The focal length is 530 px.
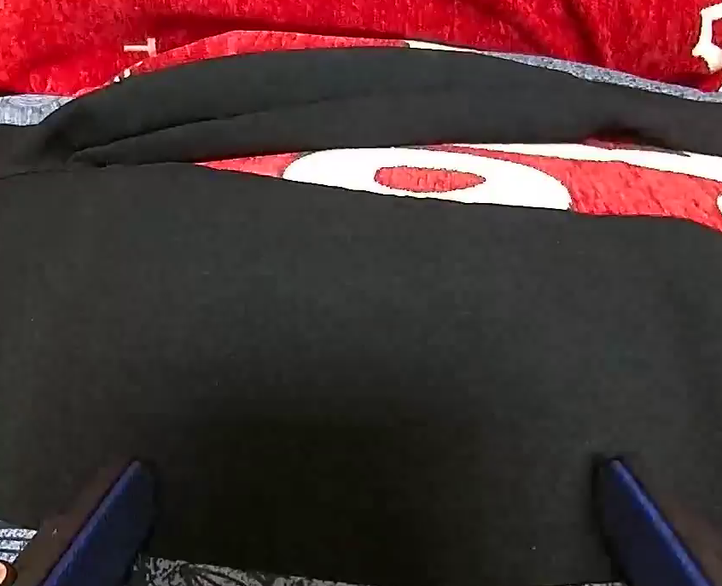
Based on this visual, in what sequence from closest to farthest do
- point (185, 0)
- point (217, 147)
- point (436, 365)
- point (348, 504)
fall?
point (348, 504), point (436, 365), point (217, 147), point (185, 0)

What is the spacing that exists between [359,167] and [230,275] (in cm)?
9.0

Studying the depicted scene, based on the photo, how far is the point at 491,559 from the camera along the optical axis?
0.09 m

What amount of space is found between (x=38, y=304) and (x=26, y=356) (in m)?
0.02

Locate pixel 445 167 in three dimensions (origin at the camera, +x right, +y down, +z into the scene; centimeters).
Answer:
(3.5, -5.3, 21.4)

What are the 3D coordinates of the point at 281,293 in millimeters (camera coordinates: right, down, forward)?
(-21, 0, 140)

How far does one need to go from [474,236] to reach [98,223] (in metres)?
0.12

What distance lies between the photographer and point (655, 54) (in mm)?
347

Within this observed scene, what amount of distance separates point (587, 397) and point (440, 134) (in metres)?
0.15

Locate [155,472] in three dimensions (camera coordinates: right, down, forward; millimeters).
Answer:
(-45, 39, 104)

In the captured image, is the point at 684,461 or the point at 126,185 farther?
the point at 126,185

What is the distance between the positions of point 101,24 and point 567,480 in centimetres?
45.5

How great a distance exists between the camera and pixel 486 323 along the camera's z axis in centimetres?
13.1

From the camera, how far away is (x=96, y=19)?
355 mm

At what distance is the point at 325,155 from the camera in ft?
0.73

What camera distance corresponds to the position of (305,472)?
10.4 cm

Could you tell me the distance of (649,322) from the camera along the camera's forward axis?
5.08 inches

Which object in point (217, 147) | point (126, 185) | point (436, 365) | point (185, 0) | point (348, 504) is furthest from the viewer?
point (185, 0)

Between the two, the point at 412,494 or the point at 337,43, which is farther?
the point at 337,43

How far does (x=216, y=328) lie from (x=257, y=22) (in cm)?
31.2

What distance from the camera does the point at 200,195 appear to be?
174 millimetres

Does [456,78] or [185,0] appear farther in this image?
[185,0]

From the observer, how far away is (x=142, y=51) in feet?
1.28
